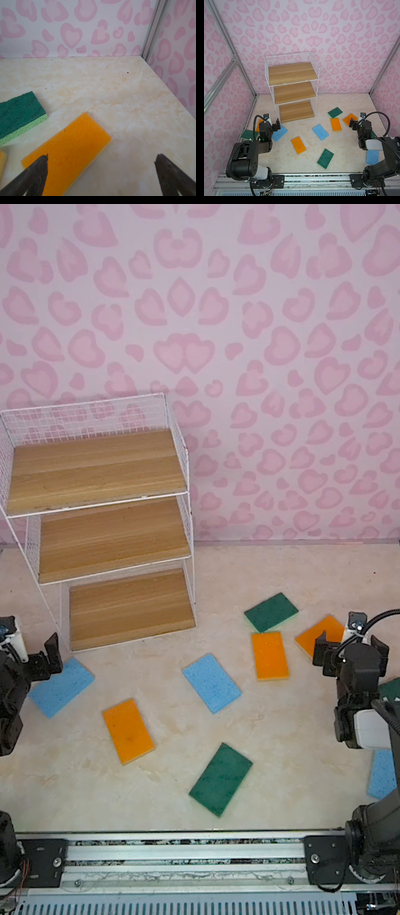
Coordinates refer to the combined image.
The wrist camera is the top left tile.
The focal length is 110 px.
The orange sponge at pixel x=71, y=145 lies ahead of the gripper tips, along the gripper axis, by 59 millimetres.
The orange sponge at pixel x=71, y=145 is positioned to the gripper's left.
